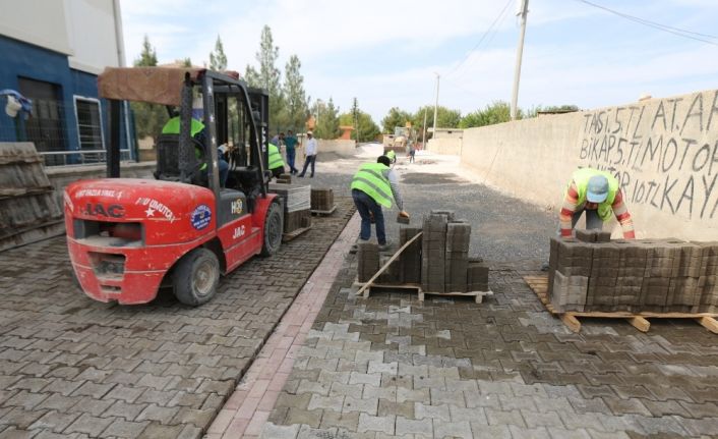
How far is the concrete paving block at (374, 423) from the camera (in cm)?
276.8
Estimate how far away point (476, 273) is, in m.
4.73
